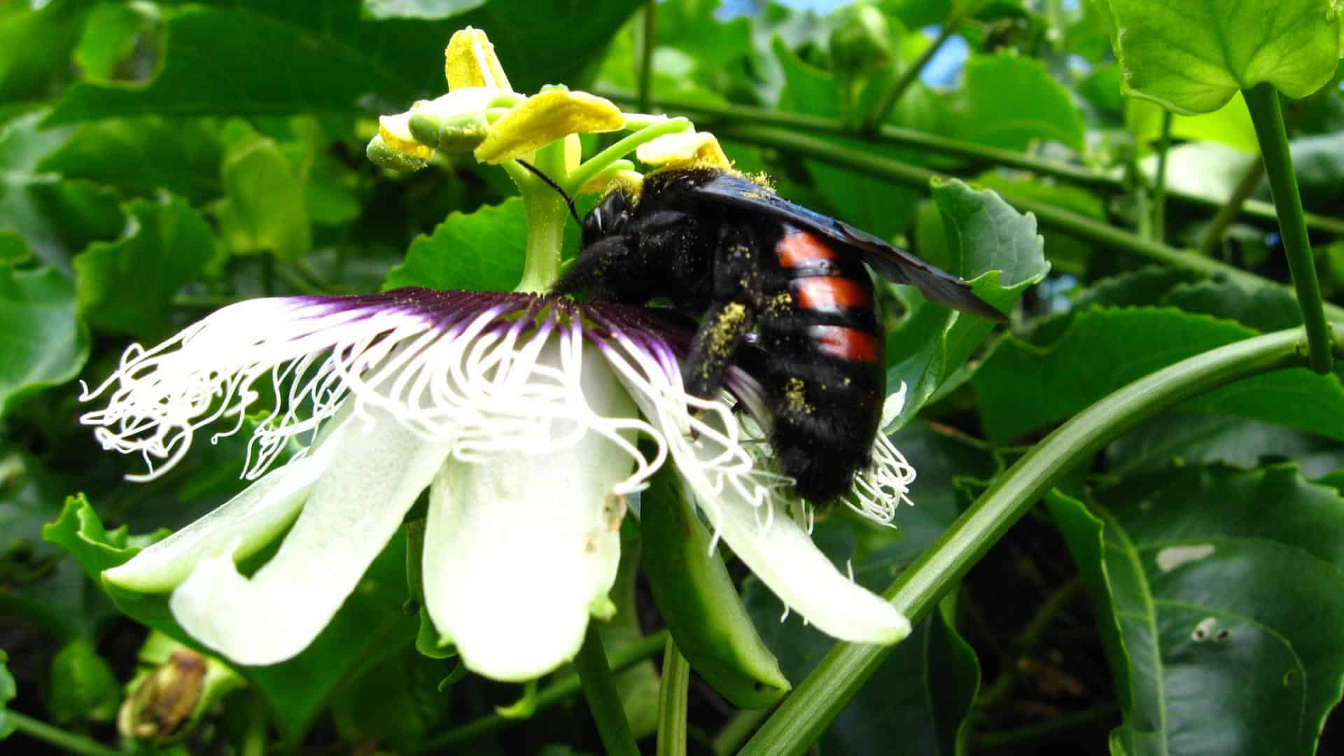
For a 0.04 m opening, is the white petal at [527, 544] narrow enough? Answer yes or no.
Yes.
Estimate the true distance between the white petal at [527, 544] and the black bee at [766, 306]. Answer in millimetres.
33 mm.
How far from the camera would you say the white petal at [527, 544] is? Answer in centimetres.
14.6 cm.
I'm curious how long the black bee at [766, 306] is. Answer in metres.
0.031 m.
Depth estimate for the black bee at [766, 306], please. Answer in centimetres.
16.2 cm.
